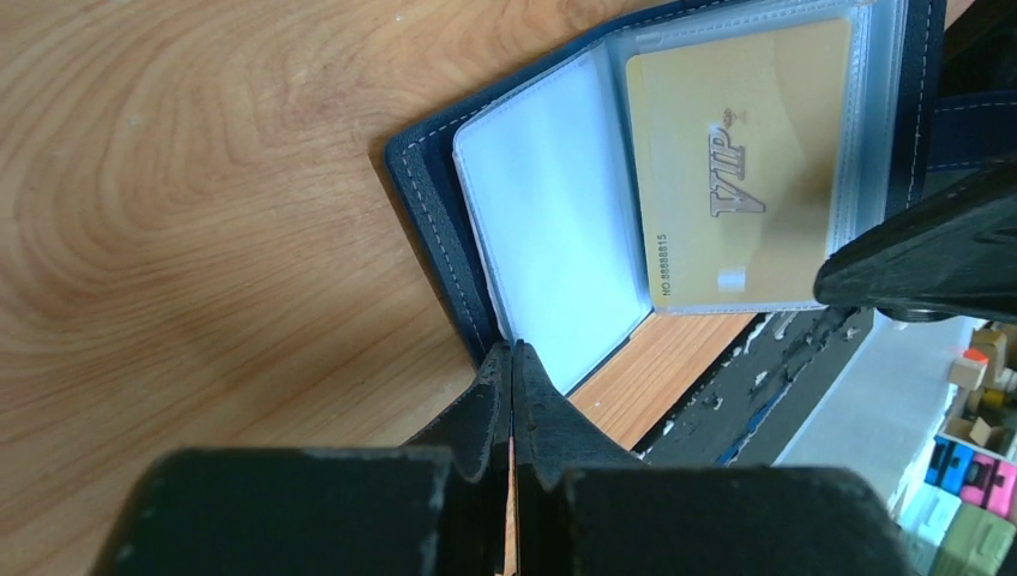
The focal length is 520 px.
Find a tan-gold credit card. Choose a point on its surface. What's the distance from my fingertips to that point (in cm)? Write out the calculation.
Where the fingertips would meet: at (513, 354), depth: about 14.9 cm
Tan-gold credit card: at (735, 99), depth: about 14.1 cm
Forward = object depth - fingertip depth = 14.1 - 14.9 = -0.8 cm
Right of the fingertips: about 6.1 cm
Down from the fingertips: about -7.0 cm
Straight-line distance = sqrt(forward^2 + right^2 + down^2) = sqrt((-0.8)^2 + 6.1^2 + (-7.0)^2) = 9.3 cm
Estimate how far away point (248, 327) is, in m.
0.11
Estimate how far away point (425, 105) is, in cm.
12.0
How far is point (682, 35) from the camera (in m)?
0.14
